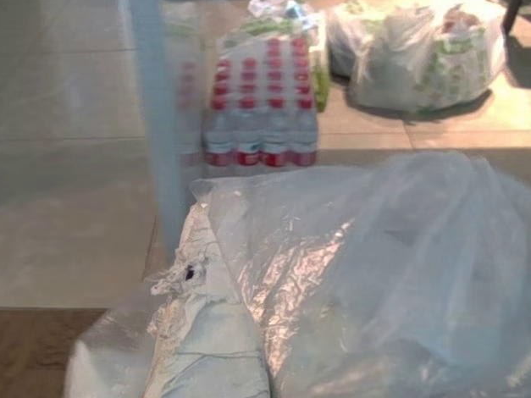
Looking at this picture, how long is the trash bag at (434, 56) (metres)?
Approximately 0.40 metres.

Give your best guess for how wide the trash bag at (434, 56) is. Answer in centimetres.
Approximately 27 centimetres.

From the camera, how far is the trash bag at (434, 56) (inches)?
Approximately 56 inches.

